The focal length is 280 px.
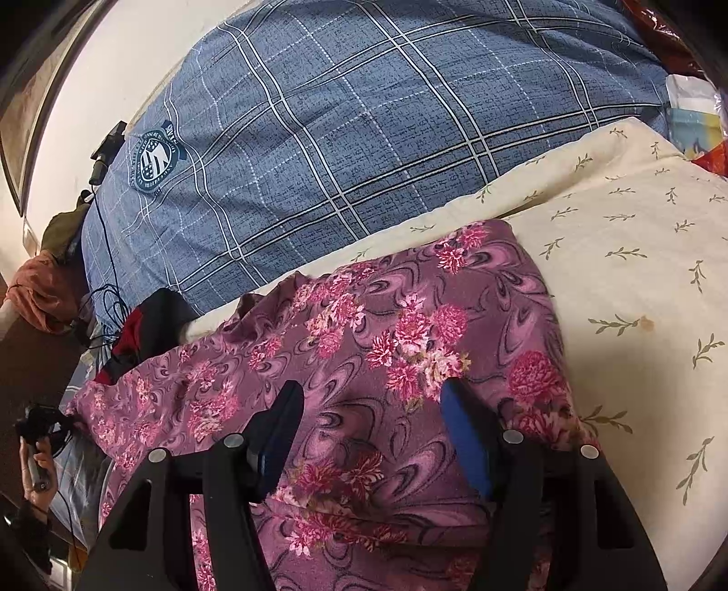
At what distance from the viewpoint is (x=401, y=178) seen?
9.74 inches

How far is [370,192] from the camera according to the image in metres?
0.259

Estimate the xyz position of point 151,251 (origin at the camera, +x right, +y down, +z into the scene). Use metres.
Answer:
(-0.355, -0.094, 0.352)

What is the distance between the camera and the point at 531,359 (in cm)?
9.9

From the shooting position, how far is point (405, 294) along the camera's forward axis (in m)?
0.161

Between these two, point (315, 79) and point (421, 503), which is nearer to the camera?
point (421, 503)

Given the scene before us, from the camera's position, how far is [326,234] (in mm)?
289

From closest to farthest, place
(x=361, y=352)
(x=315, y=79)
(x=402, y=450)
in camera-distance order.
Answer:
1. (x=402, y=450)
2. (x=361, y=352)
3. (x=315, y=79)

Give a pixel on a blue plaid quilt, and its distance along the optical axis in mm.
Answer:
(364, 114), 224 mm

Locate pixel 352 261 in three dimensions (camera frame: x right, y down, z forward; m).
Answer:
(-0.014, -0.046, 0.265)

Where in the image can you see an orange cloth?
(41,291)

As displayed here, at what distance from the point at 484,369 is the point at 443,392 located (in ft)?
0.072

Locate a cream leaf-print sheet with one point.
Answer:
(637, 282)

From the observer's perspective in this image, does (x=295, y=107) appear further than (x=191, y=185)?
No

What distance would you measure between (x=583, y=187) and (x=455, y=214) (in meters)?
0.127

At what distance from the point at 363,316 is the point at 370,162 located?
16.5 cm

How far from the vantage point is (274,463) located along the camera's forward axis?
7.6 cm

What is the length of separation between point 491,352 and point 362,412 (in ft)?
0.206

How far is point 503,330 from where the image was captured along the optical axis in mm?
115

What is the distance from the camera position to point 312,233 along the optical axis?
0.291m
